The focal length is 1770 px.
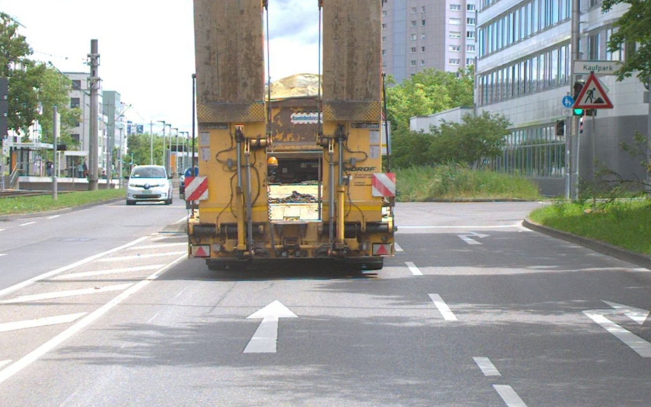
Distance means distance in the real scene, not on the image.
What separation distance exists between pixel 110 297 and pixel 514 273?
226 inches

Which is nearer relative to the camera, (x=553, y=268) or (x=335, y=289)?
(x=335, y=289)

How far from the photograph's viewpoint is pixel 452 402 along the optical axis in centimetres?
1087

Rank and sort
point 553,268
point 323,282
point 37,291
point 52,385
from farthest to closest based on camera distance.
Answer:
point 553,268 → point 323,282 → point 37,291 → point 52,385

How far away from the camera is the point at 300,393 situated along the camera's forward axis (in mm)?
11215

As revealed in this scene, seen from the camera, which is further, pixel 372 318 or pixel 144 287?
pixel 144 287

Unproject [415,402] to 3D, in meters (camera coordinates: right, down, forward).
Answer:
(0.55, 1.21, 10.85)

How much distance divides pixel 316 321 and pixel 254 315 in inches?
31.4

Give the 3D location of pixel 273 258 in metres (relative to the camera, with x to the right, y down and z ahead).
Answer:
(-0.73, 0.75, 24.46)

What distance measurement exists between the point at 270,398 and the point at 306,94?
21486 mm

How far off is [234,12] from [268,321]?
20.1 ft

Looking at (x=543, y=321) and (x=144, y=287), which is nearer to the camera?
(x=543, y=321)

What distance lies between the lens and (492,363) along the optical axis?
41.6 ft

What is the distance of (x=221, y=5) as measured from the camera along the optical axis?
2083cm

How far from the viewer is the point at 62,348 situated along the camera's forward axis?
13.5m

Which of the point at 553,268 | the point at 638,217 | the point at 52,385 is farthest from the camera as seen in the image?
the point at 638,217

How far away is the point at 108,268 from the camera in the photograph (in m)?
22.4

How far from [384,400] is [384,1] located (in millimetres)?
10505

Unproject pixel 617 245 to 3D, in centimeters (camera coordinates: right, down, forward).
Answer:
(444, 64, 2687)

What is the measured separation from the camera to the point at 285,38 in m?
21.1

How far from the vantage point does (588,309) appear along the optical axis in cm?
1690

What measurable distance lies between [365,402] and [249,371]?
157 centimetres

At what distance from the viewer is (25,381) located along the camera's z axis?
37.9 feet
